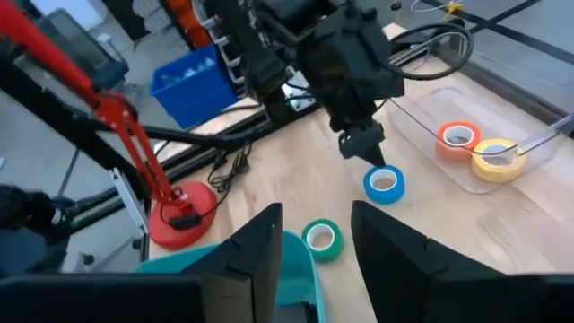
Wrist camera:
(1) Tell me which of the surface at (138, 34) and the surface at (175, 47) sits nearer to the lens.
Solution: the surface at (175, 47)
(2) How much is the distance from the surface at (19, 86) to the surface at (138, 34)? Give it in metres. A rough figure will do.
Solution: around 4.5 m
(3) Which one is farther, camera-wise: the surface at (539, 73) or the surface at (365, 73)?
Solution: the surface at (539, 73)
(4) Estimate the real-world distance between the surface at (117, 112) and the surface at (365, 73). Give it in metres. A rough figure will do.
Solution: around 0.3 m
